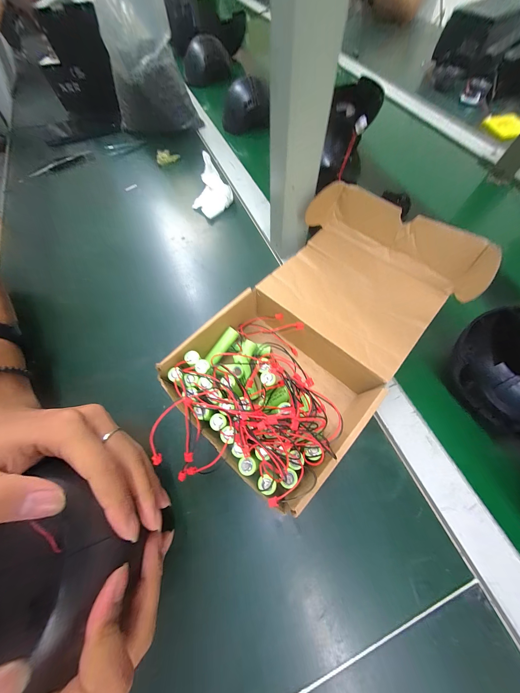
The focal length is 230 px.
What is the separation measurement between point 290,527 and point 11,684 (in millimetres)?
178

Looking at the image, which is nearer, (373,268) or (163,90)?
(373,268)

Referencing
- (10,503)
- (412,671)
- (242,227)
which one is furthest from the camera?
(242,227)

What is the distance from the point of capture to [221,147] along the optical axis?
45.9 cm

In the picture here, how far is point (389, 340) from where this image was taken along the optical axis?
21.7 centimetres

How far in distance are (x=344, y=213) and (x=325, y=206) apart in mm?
26

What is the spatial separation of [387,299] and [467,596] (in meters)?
0.263

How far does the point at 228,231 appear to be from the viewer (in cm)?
35.8

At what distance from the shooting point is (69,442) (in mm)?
151

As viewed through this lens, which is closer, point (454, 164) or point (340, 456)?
point (340, 456)

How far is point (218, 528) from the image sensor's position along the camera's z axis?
0.208 m

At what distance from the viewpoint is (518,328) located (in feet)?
0.725

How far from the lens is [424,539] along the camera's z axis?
199 mm

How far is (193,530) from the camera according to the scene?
0.205 metres

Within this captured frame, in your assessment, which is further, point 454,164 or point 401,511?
point 454,164

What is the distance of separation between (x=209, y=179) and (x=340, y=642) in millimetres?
554

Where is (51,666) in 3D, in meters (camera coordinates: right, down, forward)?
(-0.112, 0.172, 0.121)

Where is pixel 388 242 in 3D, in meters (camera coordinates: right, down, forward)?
(0.143, -0.116, 0.251)

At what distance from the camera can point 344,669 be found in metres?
0.170

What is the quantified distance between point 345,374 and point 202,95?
774mm

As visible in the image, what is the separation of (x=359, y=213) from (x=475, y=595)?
0.366 meters

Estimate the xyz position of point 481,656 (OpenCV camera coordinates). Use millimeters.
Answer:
(167, 234, 171)

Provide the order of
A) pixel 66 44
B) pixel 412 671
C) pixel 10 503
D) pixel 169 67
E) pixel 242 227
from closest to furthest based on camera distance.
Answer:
pixel 10 503, pixel 412 671, pixel 242 227, pixel 169 67, pixel 66 44
